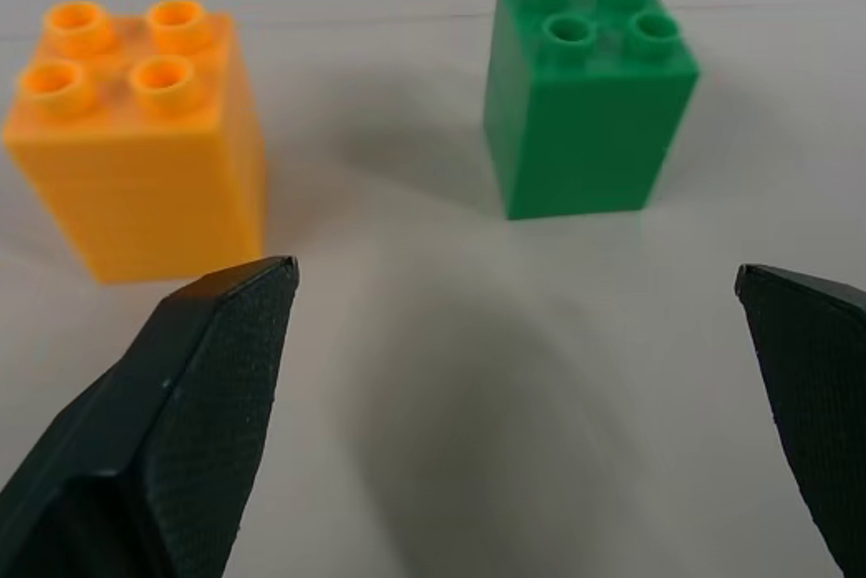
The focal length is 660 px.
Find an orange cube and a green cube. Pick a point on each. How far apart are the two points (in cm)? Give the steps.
Orange cube: pixel (138, 139), depth: about 10.4 cm
Green cube: pixel (588, 91), depth: about 12.2 cm
Offset across the image: about 7.6 cm
Depth offset = 12.2 - 10.4 = 1.8 cm
Total distance = sqrt(offset across the image^2 + depth offset^2) = sqrt(7.6^2 + 1.8^2) = 7.8 cm
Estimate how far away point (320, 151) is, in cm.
15.3
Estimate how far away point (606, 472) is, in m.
0.108
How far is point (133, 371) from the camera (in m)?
0.064
